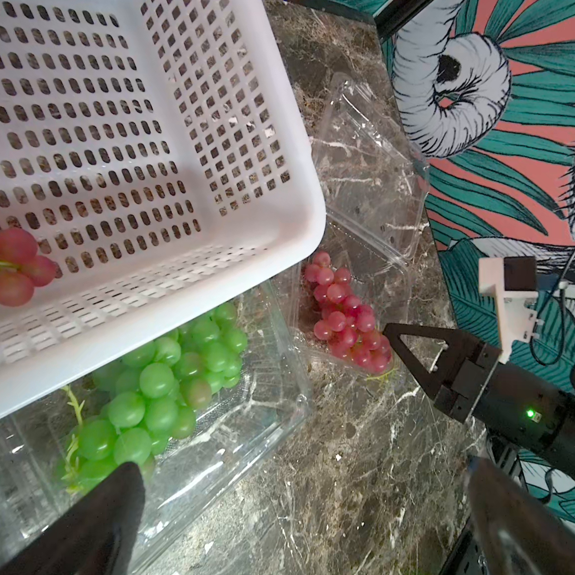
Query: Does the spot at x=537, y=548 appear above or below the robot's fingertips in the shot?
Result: The spot at x=537, y=548 appears below the robot's fingertips in the shot.
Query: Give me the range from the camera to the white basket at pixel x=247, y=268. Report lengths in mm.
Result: I'd say 196 millimetres.
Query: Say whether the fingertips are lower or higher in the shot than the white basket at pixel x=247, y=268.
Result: The fingertips are lower in the shot.
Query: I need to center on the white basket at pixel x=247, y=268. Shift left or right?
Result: Easy: left.
